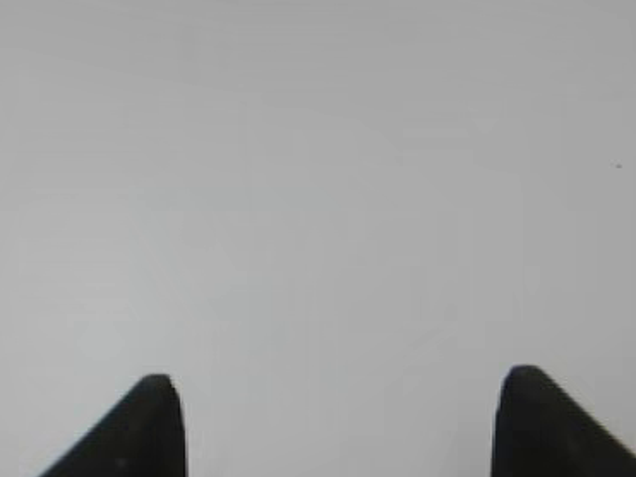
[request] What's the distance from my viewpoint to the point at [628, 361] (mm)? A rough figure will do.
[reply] 371 millimeters.
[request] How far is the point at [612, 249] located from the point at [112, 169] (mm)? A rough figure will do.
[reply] 243 millimeters.
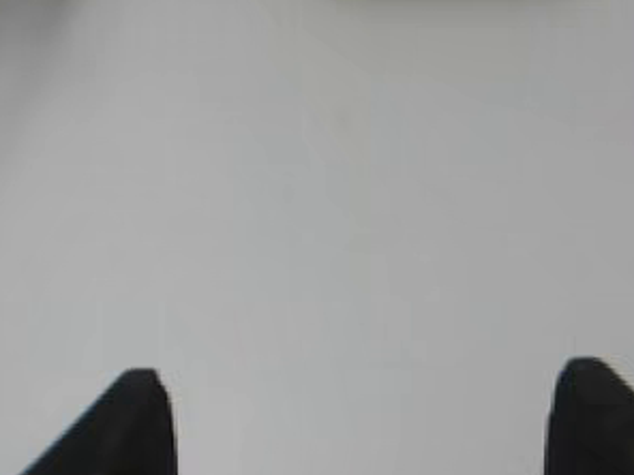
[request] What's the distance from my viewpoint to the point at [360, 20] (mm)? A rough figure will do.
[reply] 497 millimeters.
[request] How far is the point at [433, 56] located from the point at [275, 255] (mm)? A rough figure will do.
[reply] 128 millimeters.
